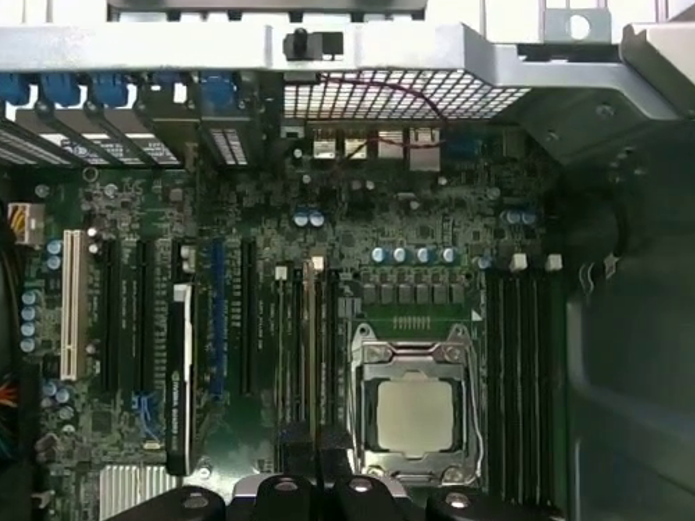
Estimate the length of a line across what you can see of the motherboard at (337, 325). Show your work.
True size ≈ 31.2 cm
Edges: (24, 351), (558, 308)
Apparent size = √((558 - 24)² + (351 - 308)²) = 536 px
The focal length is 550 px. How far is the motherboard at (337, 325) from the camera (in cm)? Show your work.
Distance = focal length × true size / apparent size = 550 × 31.2 / 536 = 32.0 cm
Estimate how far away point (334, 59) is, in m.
0.18
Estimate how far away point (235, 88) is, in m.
0.22
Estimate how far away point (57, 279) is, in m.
0.32
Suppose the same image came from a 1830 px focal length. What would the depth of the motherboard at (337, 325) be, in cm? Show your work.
Distance = focal length × true size / apparent size = 1830 × 31.2 / 536 = 106.5 cm
